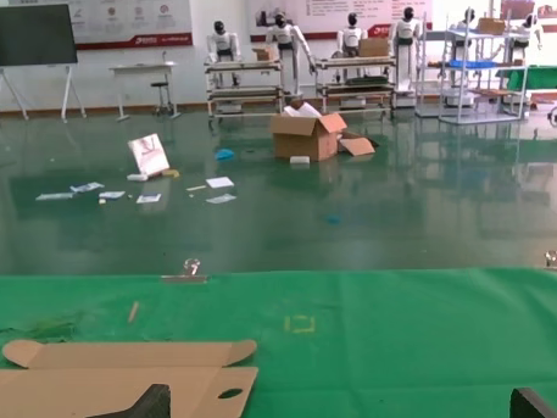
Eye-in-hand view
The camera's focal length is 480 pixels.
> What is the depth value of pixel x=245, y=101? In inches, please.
269.8 inches
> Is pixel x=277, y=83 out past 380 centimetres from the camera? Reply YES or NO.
YES
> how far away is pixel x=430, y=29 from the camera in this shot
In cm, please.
665.4 centimetres
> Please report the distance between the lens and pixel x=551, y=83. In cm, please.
569.2 centimetres
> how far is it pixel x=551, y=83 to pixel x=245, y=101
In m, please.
4.059 metres
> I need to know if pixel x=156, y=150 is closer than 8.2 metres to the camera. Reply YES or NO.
YES
